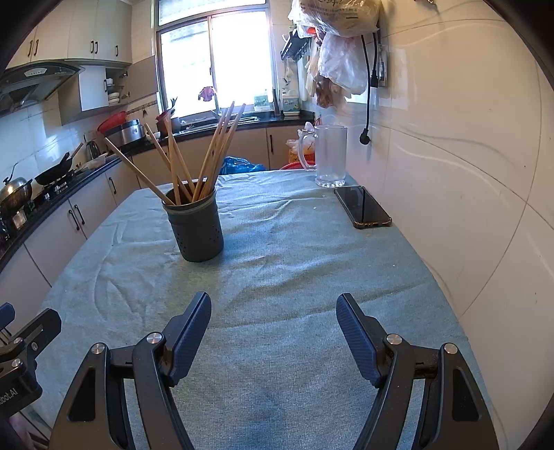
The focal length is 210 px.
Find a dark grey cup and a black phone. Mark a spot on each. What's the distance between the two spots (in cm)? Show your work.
Dark grey cup: at (195, 222), depth ≈ 27.1 cm
Black phone: at (364, 211), depth ≈ 38.2 cm
Difference in the image plane ≈ 28.2 cm
Depth difference = 38.2 − 27.1 = 11.1 cm
Straight-line distance = √(difference in the image plane² + depth difference²) = √(28.2² + 11.1²) = 30.3 cm
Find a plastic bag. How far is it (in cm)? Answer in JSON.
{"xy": [341, 63], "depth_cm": 49.6}
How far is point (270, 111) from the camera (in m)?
1.69
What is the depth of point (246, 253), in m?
0.32
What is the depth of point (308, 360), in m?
0.18
